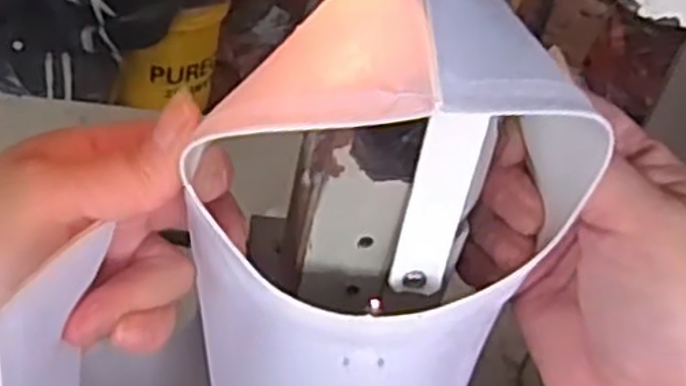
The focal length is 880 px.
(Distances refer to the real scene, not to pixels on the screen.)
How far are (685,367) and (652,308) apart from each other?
0.064 feet

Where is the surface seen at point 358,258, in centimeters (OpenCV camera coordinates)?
(0.4, 2.1, 28.5)

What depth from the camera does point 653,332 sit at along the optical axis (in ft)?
0.890

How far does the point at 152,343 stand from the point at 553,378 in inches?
5.33

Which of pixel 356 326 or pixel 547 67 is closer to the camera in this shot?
pixel 547 67

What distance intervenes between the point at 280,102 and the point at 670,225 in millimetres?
121

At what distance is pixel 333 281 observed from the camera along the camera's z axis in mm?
292

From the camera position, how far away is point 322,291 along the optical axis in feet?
0.962

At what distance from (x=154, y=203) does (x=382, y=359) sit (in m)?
0.084

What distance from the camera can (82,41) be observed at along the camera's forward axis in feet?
5.289

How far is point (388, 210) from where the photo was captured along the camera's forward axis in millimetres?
274

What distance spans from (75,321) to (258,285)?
0.057 m

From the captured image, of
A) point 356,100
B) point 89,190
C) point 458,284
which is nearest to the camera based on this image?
point 356,100

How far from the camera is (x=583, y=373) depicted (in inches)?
11.77

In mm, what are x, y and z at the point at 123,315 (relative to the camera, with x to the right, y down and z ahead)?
(-69, 39, 271)

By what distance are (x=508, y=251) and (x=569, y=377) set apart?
0.159 ft

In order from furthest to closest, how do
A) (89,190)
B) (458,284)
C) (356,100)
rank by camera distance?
(458,284)
(89,190)
(356,100)

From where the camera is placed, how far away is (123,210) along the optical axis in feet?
0.848

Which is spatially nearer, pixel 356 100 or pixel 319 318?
pixel 356 100

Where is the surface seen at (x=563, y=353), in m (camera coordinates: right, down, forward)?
(0.073, 0.054, 0.308)

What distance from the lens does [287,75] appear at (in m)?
0.241

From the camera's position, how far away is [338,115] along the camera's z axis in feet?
0.746

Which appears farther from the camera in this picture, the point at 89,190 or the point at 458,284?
the point at 458,284
